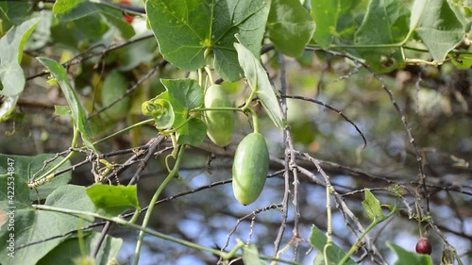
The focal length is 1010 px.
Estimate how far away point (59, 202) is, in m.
0.703
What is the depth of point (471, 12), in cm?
85.5
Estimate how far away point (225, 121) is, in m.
0.730
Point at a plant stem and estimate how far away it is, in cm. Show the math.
Pixel: (151, 231)
Edge pixels: (34, 205), (298, 263)
Size in the image = √((298 − 34)² + (263 − 205)²) = 270 px
True size ≈ 17.3 cm
Depth = focal length × true size / size in the image = 1010 × 17.3 / 270 = 64.7 cm
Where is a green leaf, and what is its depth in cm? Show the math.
Pixel: (70, 99)
Edge pixels: (48, 58), (94, 149)
Size in the image = √((94 − 48)² + (149 − 58)²) = 102 px
True size ≈ 7.0 cm
Depth = focal length × true size / size in the image = 1010 × 7.0 / 102 = 69.3 cm
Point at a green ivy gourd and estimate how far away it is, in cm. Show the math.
Pixel: (250, 168)
Edge pixels: (244, 205), (256, 132)
Size in the image = √((256 − 244)² + (205 − 132)²) = 74 px
True size ≈ 4.9 cm
Depth = focal length × true size / size in the image = 1010 × 4.9 / 74 = 66.9 cm
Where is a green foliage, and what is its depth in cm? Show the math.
Pixel: (260, 84)
Edge pixels: (238, 43), (283, 127)
Size in the image = √((283 − 238)² + (127 − 43)²) = 95 px
True size ≈ 6.6 cm
Depth = focal length × true size / size in the image = 1010 × 6.6 / 95 = 70.2 cm
